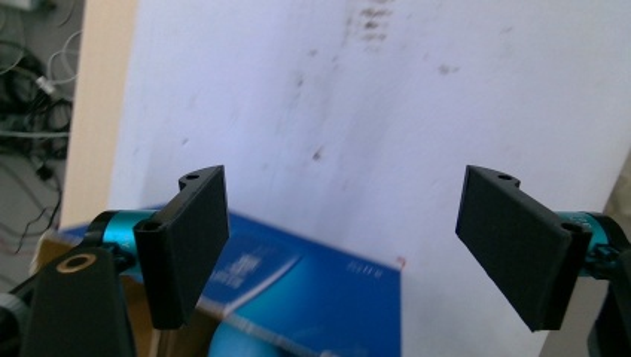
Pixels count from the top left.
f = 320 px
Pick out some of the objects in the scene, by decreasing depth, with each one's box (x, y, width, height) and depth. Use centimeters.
1. white cable: [0, 131, 70, 7]; 119.6 cm
2. blue cardboard box: [199, 214, 201, 143]; 23.5 cm

